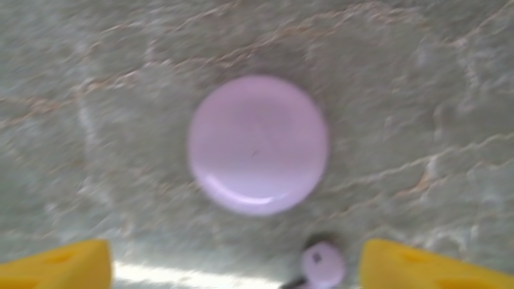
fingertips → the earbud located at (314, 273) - 5.5 cm
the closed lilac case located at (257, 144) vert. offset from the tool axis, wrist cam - 1.4 cm up
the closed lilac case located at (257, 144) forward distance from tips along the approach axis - 3.5 cm
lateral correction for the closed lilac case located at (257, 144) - 0.8 cm to the right
